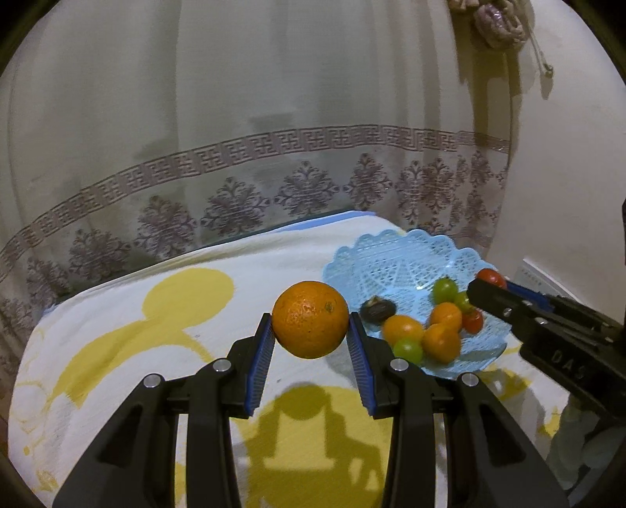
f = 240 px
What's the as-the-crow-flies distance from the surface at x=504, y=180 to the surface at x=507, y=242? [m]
0.251
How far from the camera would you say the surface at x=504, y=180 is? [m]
0.633
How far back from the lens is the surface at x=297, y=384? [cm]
20.6
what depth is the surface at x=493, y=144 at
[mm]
598
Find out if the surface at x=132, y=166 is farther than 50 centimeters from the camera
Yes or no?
no
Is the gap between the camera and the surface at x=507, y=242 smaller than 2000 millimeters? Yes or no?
yes
